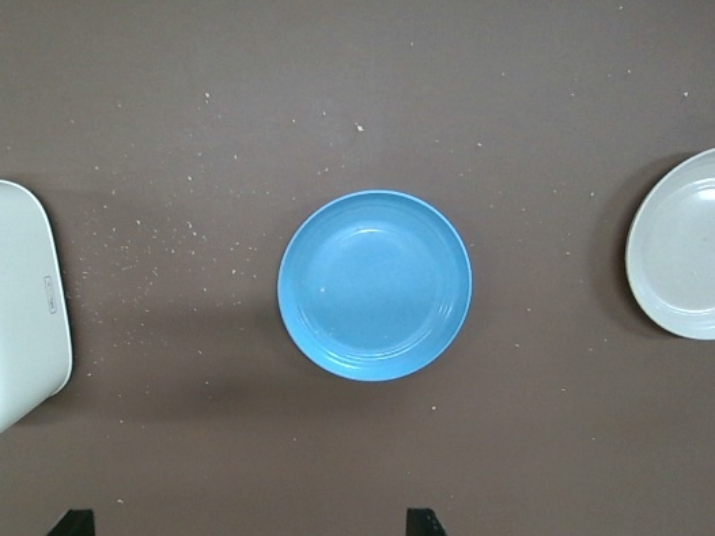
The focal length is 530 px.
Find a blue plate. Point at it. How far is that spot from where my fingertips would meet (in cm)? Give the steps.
Where the fingertips would meet: at (252, 519), depth ≈ 16.4 cm
Blue plate: at (377, 270), depth ≈ 54.9 cm
Ahead = object depth - fingertip depth = 54.9 - 16.4 = 38.5 cm
Right of the fingertips ≈ 10.5 cm
Down from the fingertips ≈ -11.5 cm
Straight-line distance = √(ahead² + right² + down²) = √(38.5² + 10.5² + (-11.5)²) = 41.5 cm
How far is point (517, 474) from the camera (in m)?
0.610
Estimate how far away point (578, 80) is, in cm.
51.6
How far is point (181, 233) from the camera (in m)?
0.550
